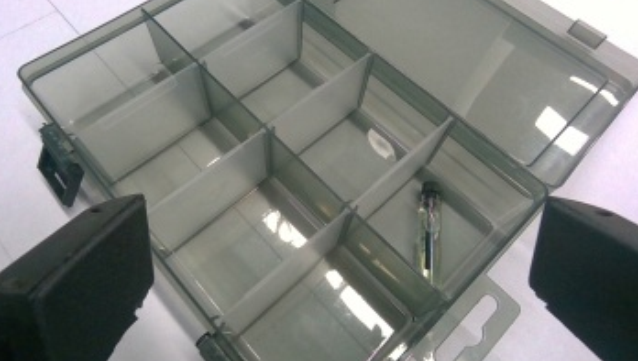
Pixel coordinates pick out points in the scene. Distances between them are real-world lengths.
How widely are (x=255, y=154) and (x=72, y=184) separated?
8.2 centimetres

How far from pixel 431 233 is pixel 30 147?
0.206 meters

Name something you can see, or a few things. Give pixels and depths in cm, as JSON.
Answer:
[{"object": "black cap", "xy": [429, 189], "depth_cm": 19.1}]

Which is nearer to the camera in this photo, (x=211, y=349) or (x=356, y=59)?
(x=211, y=349)

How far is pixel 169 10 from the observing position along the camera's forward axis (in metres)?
0.203

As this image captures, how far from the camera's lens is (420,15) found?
257 millimetres

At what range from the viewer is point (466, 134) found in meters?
0.175

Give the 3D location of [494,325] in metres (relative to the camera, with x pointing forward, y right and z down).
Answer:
(0.141, 0.062, 0.051)

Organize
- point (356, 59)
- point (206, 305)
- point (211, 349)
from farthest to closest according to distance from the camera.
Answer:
point (356, 59) > point (206, 305) > point (211, 349)

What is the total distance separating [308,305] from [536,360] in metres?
0.099

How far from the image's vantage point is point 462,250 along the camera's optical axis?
0.188 m

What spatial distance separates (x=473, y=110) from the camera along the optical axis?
22.6 centimetres

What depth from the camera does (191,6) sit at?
0.213m

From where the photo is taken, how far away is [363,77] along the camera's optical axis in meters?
0.198

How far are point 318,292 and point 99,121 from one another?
0.382 ft

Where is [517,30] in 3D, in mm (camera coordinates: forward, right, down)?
(257, 125, -95)

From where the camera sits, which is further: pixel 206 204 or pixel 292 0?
pixel 292 0

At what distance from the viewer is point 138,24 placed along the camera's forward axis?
0.193m
